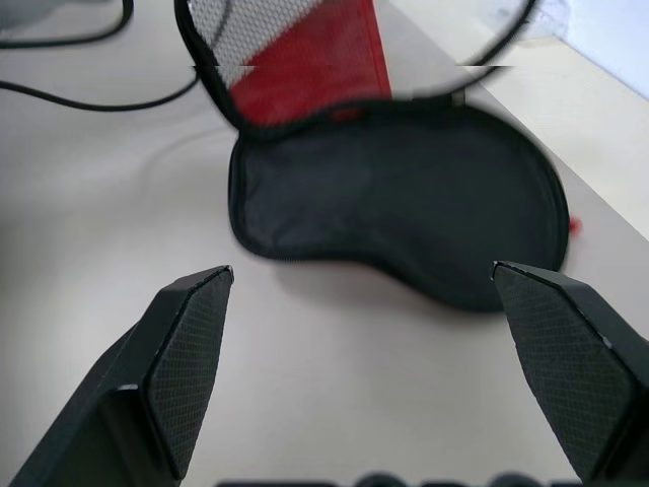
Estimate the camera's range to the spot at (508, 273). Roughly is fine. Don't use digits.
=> ten centimetres
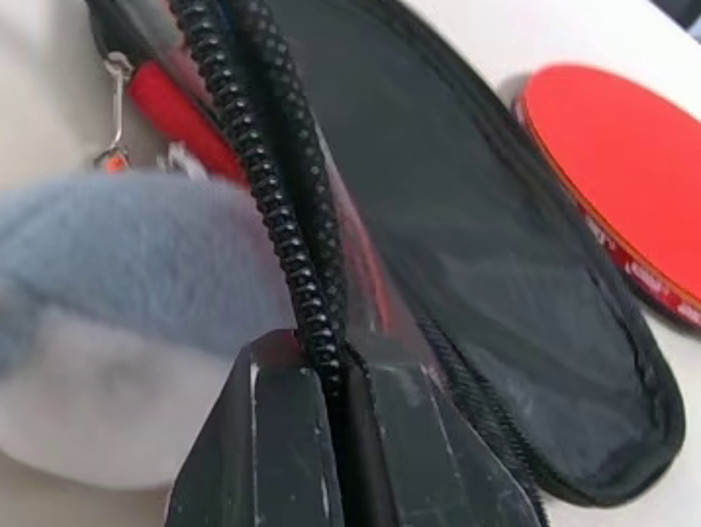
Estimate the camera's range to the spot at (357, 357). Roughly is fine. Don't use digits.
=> eight centimetres
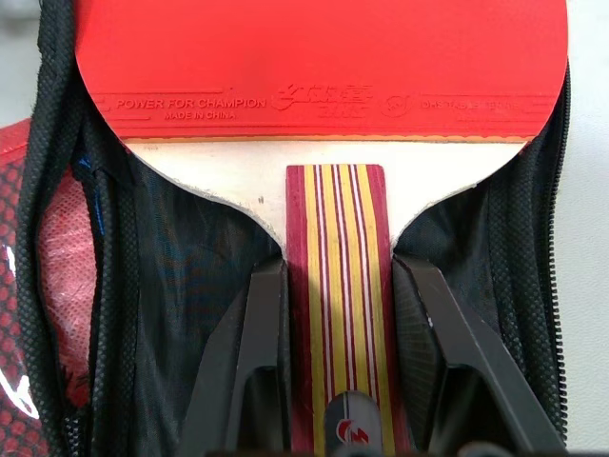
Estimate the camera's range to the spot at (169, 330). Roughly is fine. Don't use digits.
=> ten centimetres
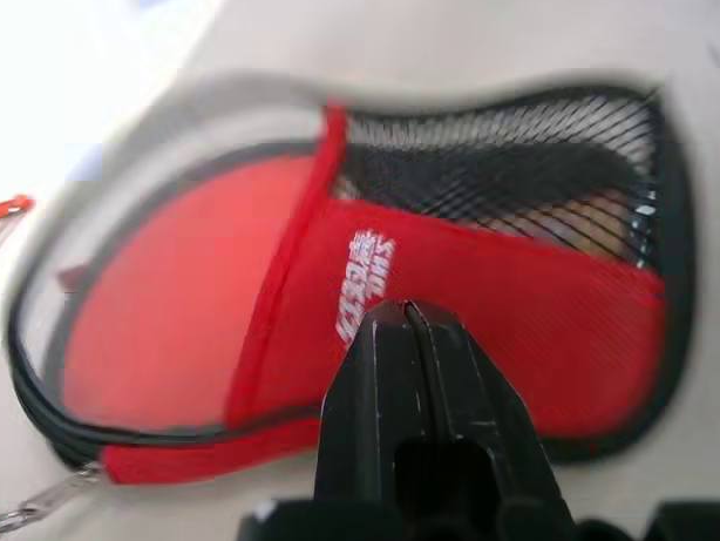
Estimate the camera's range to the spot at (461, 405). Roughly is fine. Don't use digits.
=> six centimetres
